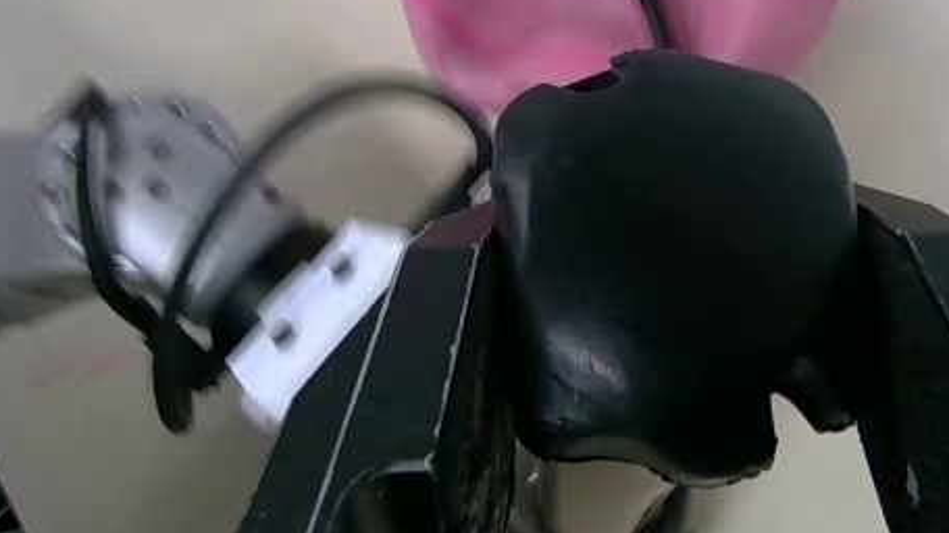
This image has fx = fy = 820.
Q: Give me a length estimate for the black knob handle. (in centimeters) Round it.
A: 5 centimeters.
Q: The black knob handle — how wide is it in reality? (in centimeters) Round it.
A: 3 centimeters.
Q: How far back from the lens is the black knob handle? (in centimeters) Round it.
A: 7 centimeters.
